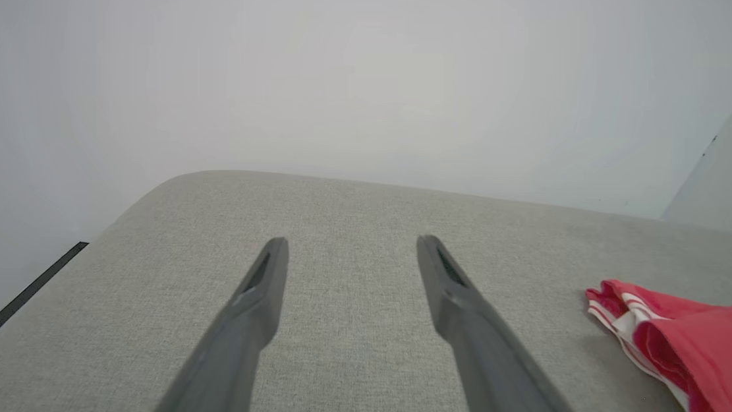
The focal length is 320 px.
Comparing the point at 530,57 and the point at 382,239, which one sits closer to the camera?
the point at 382,239

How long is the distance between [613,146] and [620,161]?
44 mm

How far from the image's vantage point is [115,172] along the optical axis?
25.86 inches

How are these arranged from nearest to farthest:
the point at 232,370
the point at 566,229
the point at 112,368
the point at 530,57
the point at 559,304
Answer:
1. the point at 232,370
2. the point at 112,368
3. the point at 559,304
4. the point at 566,229
5. the point at 530,57

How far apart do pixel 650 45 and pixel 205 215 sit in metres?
0.771

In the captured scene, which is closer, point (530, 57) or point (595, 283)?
point (595, 283)

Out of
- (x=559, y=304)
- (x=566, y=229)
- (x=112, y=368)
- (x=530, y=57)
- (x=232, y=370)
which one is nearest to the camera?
(x=232, y=370)

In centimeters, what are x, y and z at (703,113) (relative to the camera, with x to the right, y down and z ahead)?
(67.3, -18.3, 62.8)

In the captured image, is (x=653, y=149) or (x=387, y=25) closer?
(x=387, y=25)

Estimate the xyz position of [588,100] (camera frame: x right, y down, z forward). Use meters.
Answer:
(0.417, -0.199, 0.608)

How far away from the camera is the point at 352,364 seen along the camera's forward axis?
9.16 inches

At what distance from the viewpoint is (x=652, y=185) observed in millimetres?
712

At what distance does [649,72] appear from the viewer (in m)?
0.581

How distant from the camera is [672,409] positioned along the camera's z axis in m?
0.233

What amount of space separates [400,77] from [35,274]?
94.0 cm

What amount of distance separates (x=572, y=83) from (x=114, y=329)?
74.0 centimetres

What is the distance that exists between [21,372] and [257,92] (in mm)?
500

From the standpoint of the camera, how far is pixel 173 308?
257 mm

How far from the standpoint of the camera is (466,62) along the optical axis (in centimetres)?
56.1

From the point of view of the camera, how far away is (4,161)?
57.6 cm

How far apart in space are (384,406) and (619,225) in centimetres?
42.3

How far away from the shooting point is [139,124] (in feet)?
1.984

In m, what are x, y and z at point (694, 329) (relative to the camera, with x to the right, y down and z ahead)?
(0.229, 0.086, 0.224)
